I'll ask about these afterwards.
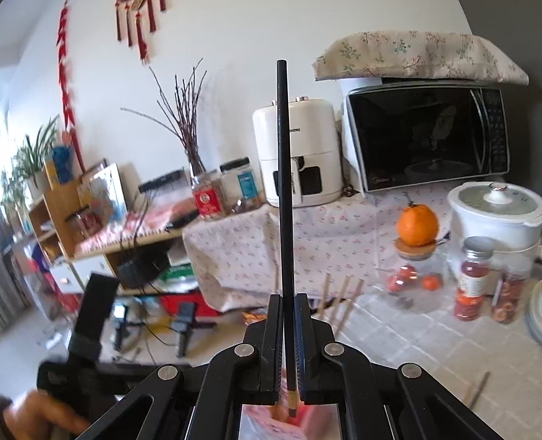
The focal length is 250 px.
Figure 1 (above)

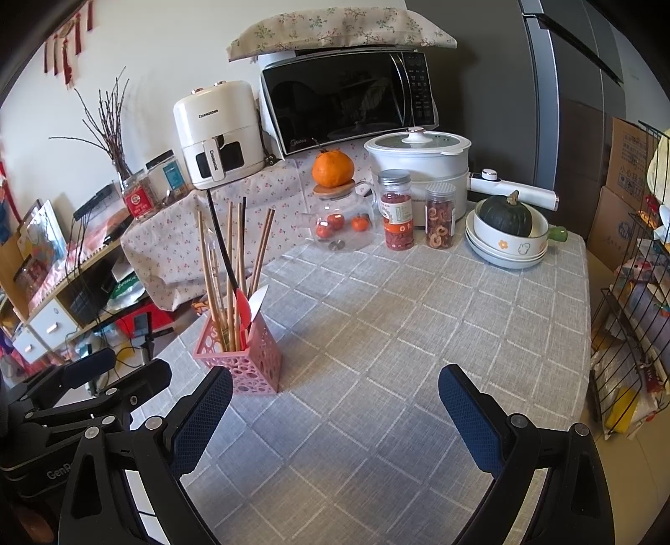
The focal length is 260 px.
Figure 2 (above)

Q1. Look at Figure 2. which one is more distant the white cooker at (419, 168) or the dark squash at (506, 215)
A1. the white cooker

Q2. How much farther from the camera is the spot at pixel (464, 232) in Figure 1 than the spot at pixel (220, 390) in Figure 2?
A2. 27.1 centimetres

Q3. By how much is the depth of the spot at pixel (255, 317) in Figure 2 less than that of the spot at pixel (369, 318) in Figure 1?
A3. 13.6 centimetres

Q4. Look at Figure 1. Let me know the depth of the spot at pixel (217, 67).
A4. approx. 83.2 centimetres

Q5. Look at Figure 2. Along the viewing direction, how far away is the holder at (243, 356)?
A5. approx. 25.7 centimetres

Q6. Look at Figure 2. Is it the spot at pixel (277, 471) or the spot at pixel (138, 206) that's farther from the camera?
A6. the spot at pixel (138, 206)

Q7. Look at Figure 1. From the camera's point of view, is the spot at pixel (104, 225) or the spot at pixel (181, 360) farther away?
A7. the spot at pixel (104, 225)

